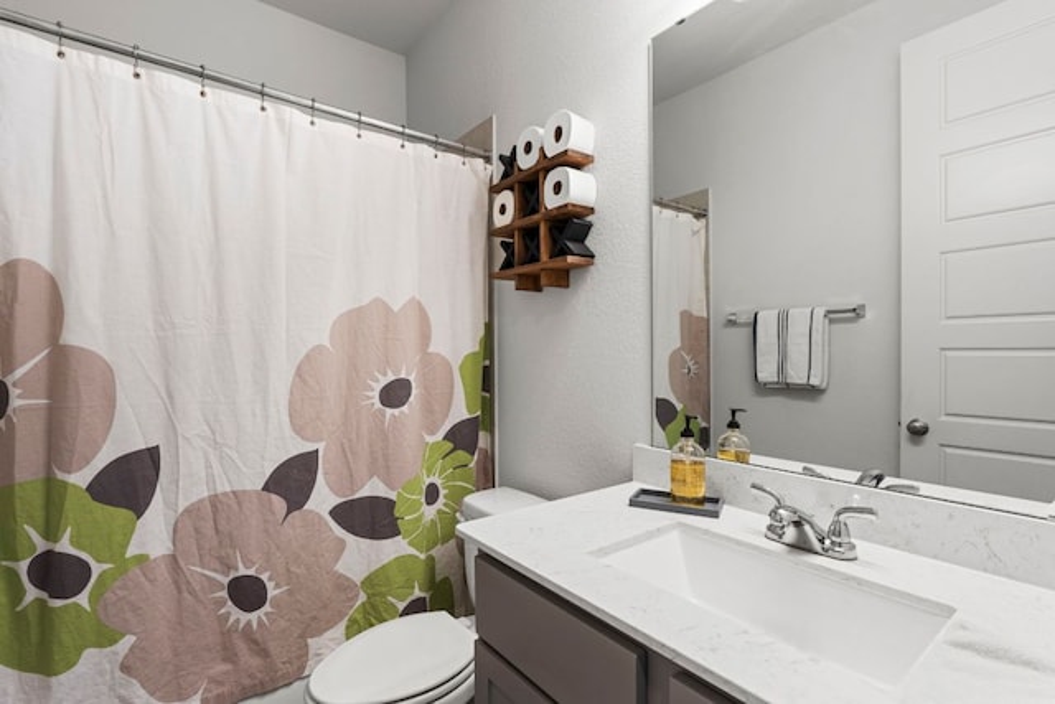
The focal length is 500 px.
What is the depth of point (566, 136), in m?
1.419
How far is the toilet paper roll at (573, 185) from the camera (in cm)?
140.2
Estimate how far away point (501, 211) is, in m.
1.630
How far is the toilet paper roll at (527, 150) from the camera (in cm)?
151.3
